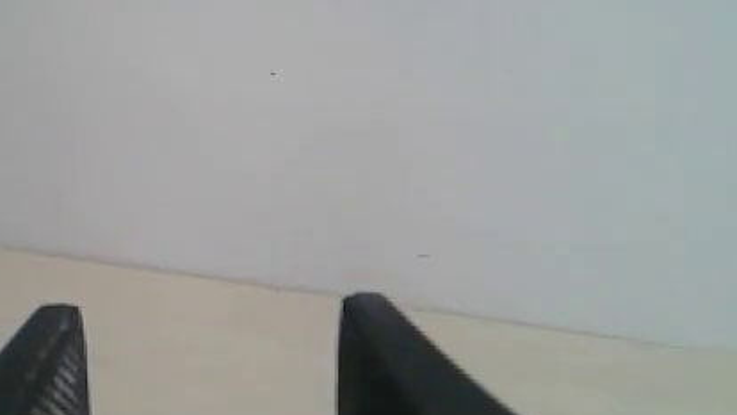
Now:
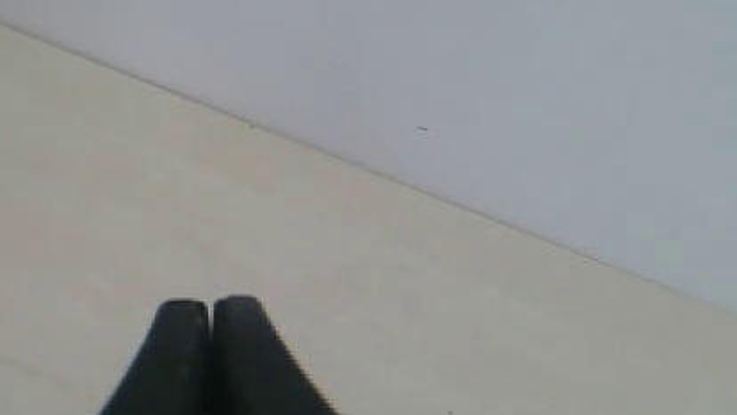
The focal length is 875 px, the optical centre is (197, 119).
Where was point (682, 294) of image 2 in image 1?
[699, 357]
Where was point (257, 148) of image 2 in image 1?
[287, 312]
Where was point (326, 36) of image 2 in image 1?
[319, 199]
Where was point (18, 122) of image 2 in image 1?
hidden
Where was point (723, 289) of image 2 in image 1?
[731, 343]
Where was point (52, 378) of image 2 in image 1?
out of view
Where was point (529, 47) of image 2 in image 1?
[486, 169]
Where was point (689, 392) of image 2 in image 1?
out of view
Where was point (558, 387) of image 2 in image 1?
out of view
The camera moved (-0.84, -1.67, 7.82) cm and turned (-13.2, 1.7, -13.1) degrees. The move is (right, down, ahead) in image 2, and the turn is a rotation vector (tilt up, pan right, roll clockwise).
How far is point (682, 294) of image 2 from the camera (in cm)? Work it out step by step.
In image 1: (699, 357)
Lens distortion: small
Corrected for the turn = (699, 357) rotated by (13.2, -1.7, 13.1) degrees = (602, 246)
Shift in x = 602 - 682 = -80 px
Pixels from centre = 602 - 197 = 405 px
Depth = (focal length * move right - pixels from centre * move ahead) / shift = (875 * (-0.84) - 405 * 7.82) / (-80) = (-735 - 3167.1) / (-80) = -3902.1 / (-80) = 48.8 cm
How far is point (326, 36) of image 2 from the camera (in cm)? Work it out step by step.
In image 1: (319, 199)
Lens distortion: small
Corrected for the turn = (319, 199) rotated by (13.2, -1.7, 13.1) degrees = (295, 21)
Shift in x = 295 - 326 = -31 px
Pixels from centre = 295 - 197 = 98 px
Depth = (focal length * move right - pixels from centre * move ahead) / shift = (875 * (-0.84) - 98 * 7.82) / (-31) = (-735 - 766.36) / (-31) = -1501.36 / (-31) = 48.4 cm
